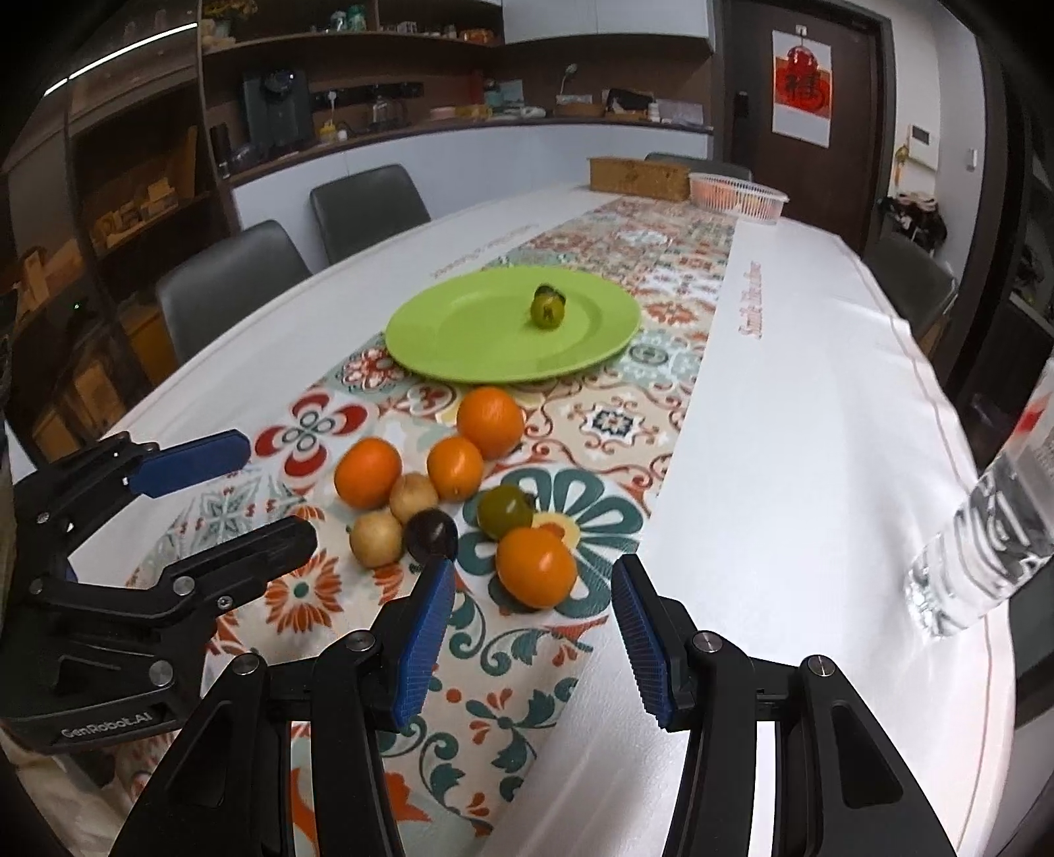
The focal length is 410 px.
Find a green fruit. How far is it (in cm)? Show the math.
Location: (502, 510)
Edge pixels: (477, 522), (530, 498)
Size in the image = √((530 − 477)² + (522 − 498)²) = 58 px
Actual size ≈ 2.7 cm
Depth = focal length × actual size / size in the image = 410 × 2.7 / 58 = 19.1 cm
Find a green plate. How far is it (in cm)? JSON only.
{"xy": [470, 328], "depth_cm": 34.9}
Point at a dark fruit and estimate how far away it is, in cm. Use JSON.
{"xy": [429, 534], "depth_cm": 17.7}
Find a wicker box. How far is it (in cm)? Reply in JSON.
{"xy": [657, 180], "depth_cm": 81.6}
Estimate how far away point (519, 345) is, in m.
0.322
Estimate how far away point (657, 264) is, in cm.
47.0
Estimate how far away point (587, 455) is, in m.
0.239
